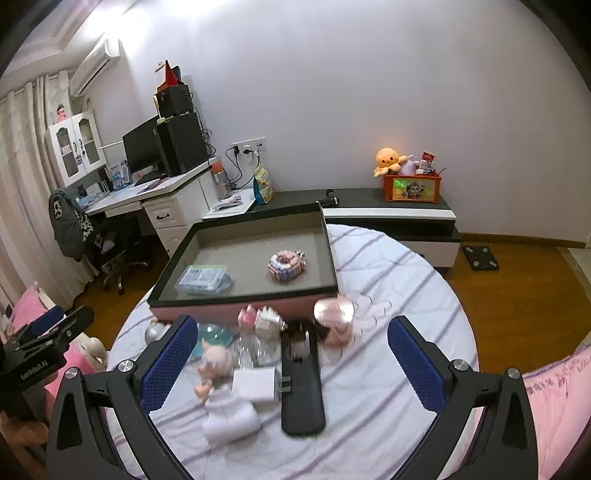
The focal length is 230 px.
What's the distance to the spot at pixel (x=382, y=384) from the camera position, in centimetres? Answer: 19.8 centimetres
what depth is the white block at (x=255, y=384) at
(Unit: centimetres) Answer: 20.9 centimetres
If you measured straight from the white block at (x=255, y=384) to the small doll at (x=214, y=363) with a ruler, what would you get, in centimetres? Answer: 5.1 centimetres
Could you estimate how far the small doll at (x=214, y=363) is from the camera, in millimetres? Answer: 221 millimetres
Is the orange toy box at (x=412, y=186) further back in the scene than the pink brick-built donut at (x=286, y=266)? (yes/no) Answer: yes
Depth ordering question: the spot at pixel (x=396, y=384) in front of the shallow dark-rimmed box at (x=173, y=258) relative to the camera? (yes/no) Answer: yes
